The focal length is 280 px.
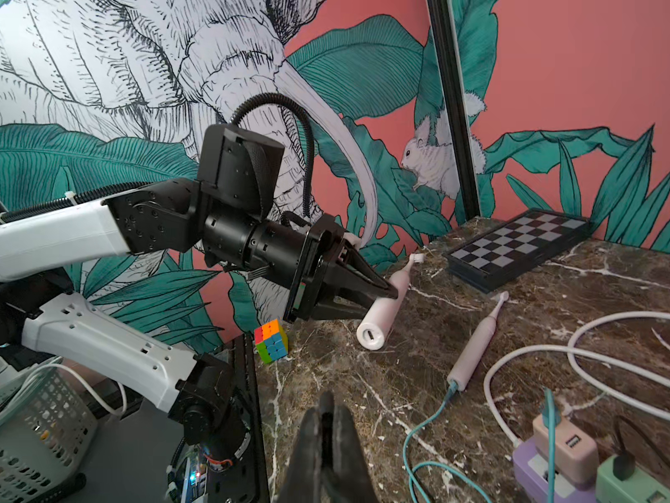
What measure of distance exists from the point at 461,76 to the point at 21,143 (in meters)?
0.944

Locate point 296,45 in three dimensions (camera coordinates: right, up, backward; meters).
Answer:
(-0.082, 0.403, -0.599)

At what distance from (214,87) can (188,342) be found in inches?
21.77

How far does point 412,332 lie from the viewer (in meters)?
0.524

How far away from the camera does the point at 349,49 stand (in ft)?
2.103

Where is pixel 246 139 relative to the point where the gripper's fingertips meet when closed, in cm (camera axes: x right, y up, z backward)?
(-7.5, 14.3, -15.0)

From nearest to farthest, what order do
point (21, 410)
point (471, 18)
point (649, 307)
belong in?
point (649, 307)
point (21, 410)
point (471, 18)

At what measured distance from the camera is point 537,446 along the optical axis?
273 mm

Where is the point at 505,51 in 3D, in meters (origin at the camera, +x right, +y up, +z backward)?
(0.353, 0.386, -0.610)

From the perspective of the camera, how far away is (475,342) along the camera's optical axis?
433mm

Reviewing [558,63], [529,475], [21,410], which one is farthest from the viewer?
[558,63]

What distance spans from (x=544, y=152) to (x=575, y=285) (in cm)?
28.5

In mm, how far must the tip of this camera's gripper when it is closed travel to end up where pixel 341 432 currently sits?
19

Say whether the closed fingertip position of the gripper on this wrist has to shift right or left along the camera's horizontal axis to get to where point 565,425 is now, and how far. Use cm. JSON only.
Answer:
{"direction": "right", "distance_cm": 20.6}

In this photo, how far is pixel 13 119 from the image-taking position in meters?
0.481

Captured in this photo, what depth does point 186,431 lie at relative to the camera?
0.363 metres

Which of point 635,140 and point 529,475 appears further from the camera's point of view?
point 635,140

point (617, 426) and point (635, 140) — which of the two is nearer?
point (617, 426)

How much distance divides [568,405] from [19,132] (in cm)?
93.3

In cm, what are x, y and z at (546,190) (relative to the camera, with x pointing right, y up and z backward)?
(47.1, 12.6, -65.3)

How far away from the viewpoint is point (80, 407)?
0.564 m

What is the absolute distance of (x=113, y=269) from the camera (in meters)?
0.589

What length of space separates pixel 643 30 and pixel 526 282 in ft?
1.239

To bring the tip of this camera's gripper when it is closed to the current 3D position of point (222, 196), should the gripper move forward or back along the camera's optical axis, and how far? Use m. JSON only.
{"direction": "forward", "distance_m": 0.173}

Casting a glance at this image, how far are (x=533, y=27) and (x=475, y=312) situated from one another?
19.92 inches

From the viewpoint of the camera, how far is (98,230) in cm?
26.5

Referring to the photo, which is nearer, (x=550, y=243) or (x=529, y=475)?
(x=529, y=475)
